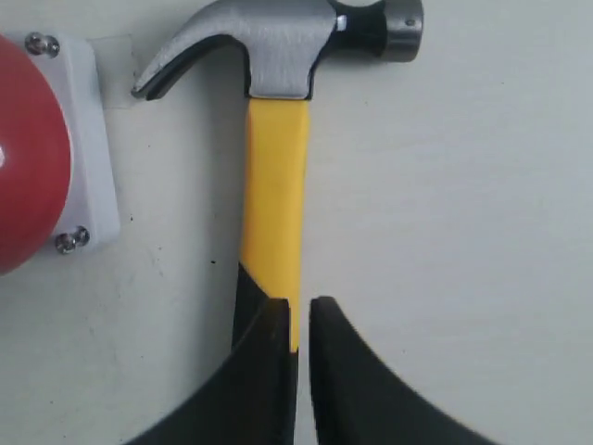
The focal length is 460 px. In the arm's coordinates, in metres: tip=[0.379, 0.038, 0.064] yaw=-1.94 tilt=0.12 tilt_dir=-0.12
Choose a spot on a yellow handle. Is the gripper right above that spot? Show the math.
Yellow handle: pixel (275, 185)
Going straight down, the gripper lands at: (301, 249)
Offset right in the image ≈ -0.011 m
Offset up in the image ≈ 0.026 m
Image right, in the arm's axes = (cos(yaw), sin(yaw)) = (cos(-1.94), sin(-1.94)) = (-0.361, -0.933)
Image up, in the arm's axes = (-sin(yaw), cos(yaw)) = (0.933, -0.361)
Move = offset right × image right + offset up × image up = -0.011 × (-0.361, -0.933) + 0.026 × (0.933, -0.361) = (0.028, 0.001) m
Target = tip + move = (0.379, 0.038) + (0.028, 0.001) = (0.407, 0.039) m
Distance to move = √(0.028² + 0.001²) = 0.028 m
Lined up (within 0.02 m)? 0.028 ≥ 0.02, so no
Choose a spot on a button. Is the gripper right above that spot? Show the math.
Button: pixel (28, 167)
Going straight down, the gripper lands at: (301, 249)
Offset right in the image ≈ -0.089 m
Offset up in the image ≈ 0.035 m
Image right, in the arm's axes = (cos(yaw), sin(yaw)) = (cos(-1.94), sin(-1.94)) = (-0.361, -0.933)
Image up, in the arm's axes = (-sin(yaw), cos(yaw)) = (0.933, -0.361)
Move = offset right × image right + offset up × image up = -0.089 × (-0.361, -0.933) + 0.035 × (0.933, -0.361) = (0.065, 0.070) m
Target = tip + move = (0.379, 0.038) + (0.065, 0.070) = (0.444, 0.108) m
Distance to move = √(0.065² + 0.070²) = 0.096 m
Lined up (within 0.02 m)? 0.096 ≥ 0.02, so no
